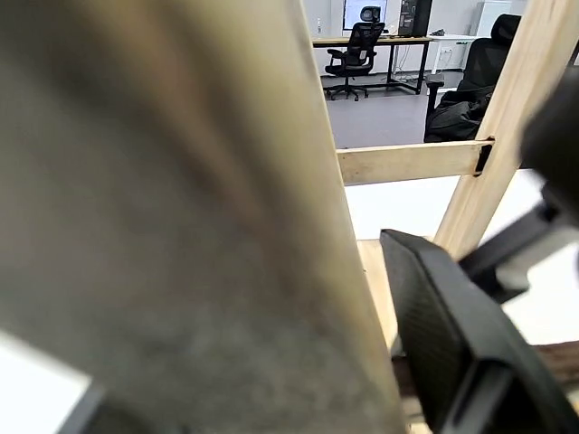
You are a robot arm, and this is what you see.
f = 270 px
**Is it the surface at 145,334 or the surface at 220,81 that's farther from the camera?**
The surface at 220,81

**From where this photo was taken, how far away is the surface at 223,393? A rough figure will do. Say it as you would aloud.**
Five centimetres

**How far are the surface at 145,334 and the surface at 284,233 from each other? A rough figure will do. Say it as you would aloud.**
Three centimetres

